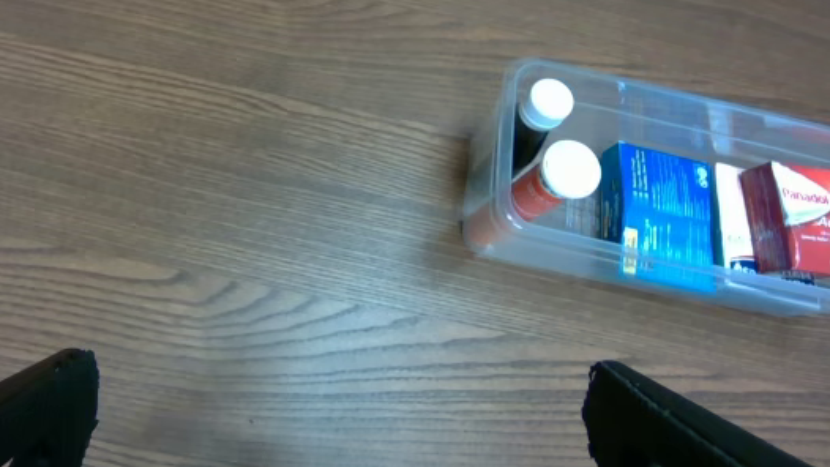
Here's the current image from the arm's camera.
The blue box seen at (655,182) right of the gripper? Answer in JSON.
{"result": true}
